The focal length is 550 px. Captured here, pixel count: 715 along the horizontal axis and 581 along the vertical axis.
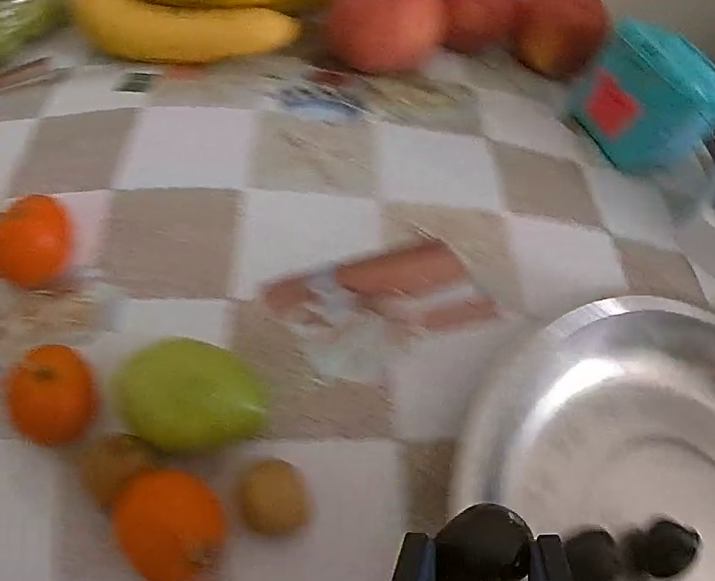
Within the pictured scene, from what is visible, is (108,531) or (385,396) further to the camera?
(385,396)

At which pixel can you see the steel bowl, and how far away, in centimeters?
[653, 358], 23.7 centimeters

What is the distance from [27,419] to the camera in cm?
16.3

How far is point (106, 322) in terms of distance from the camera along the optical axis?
21.4cm

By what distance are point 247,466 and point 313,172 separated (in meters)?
0.150

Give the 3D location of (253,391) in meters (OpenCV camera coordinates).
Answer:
(-0.036, 0.033, 0.180)

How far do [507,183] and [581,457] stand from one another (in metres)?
0.159

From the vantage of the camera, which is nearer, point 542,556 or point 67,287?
point 542,556

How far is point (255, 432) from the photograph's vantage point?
19.7cm

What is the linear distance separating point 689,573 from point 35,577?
27.2 centimetres

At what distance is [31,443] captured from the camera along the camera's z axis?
0.180 m

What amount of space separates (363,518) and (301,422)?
0.043 metres

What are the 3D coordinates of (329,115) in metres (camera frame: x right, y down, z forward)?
(-0.019, -0.100, 0.303)

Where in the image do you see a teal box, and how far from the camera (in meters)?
(653, 105), 0.292 meters

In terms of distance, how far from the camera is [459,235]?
0.268 meters

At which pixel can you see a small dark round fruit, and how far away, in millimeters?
(482, 551), 108 millimeters

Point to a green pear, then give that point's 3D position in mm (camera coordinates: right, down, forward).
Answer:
(192,394), at (-54, 31, 169)

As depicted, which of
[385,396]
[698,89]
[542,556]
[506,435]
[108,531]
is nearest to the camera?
[542,556]

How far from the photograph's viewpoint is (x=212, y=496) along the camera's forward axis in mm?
160

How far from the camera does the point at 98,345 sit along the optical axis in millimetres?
208

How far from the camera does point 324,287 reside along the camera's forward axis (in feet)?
0.780
